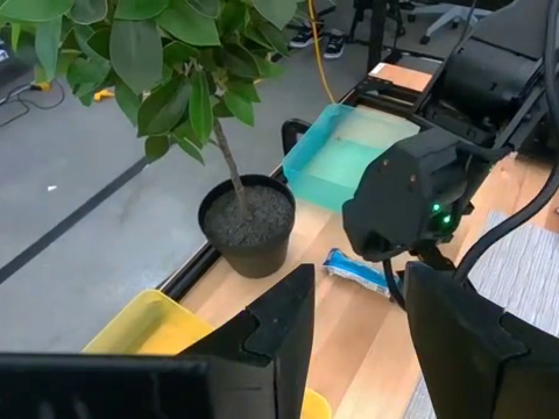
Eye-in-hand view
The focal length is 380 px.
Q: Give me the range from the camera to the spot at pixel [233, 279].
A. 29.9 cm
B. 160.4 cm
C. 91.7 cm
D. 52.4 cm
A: D.
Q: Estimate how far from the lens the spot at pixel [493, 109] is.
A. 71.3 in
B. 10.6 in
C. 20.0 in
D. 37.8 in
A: B.
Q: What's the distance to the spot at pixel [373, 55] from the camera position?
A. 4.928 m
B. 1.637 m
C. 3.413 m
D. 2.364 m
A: D.
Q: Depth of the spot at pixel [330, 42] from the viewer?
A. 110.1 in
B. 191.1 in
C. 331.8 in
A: A.
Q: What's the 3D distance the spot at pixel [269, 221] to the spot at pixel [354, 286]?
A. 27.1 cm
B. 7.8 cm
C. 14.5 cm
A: C.
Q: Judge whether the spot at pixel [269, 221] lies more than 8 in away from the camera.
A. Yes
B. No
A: A.
